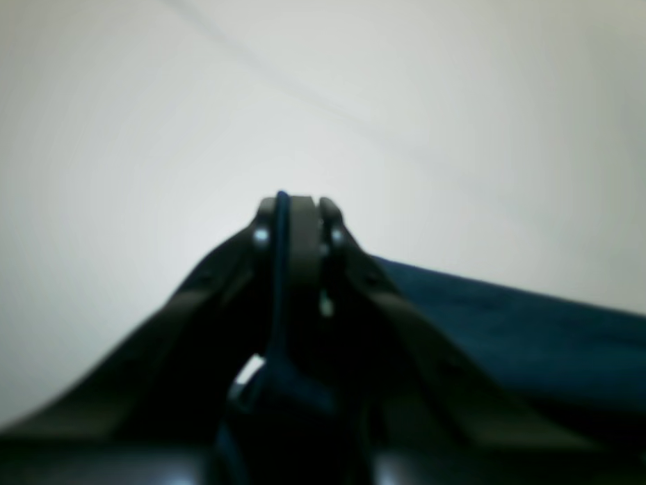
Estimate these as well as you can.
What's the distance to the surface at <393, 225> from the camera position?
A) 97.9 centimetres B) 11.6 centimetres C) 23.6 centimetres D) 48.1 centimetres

C) 23.6 centimetres

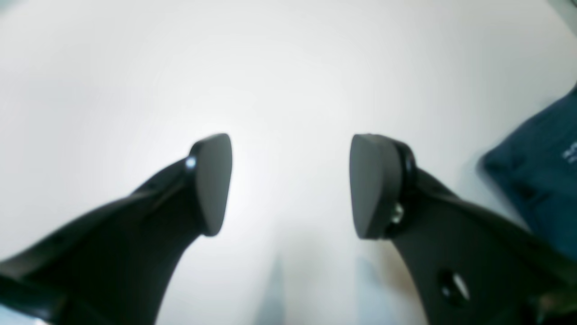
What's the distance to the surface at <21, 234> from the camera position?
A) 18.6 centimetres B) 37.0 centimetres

A) 18.6 centimetres

